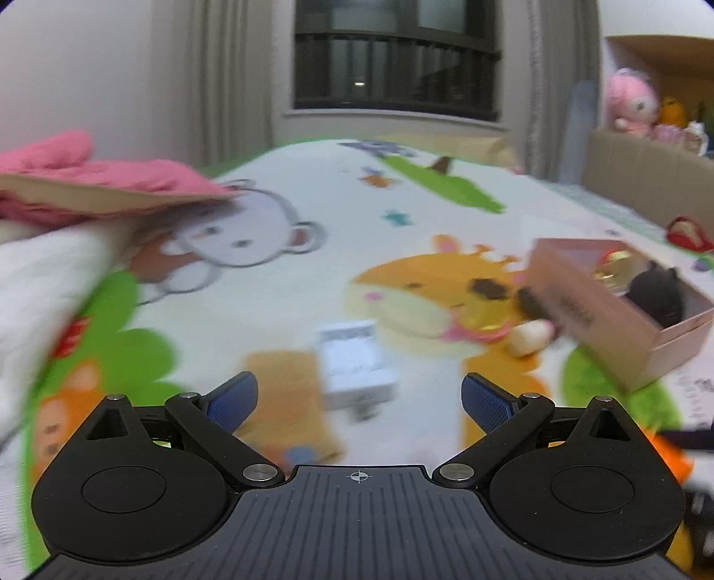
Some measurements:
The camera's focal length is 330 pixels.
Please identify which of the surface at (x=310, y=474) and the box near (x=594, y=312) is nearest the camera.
the surface at (x=310, y=474)
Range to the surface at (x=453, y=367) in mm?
251 millimetres
